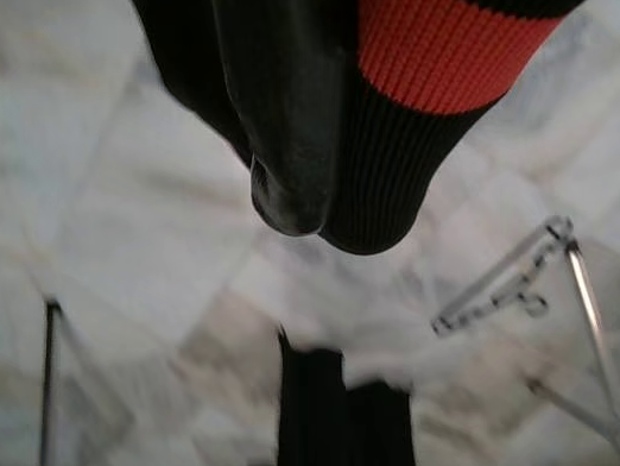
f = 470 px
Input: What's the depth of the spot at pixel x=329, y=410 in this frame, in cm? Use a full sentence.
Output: Relative to the camera, the spot at pixel x=329, y=410 sits at a depth of 80.0 cm.
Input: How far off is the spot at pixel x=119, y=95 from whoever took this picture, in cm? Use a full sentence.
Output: The camera sees the spot at pixel x=119, y=95 at a depth of 77.0 cm.
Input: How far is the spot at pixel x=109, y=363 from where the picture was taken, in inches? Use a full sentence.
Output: The camera sees the spot at pixel x=109, y=363 at a depth of 42.8 in.
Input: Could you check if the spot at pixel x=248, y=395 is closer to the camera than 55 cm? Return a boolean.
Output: false
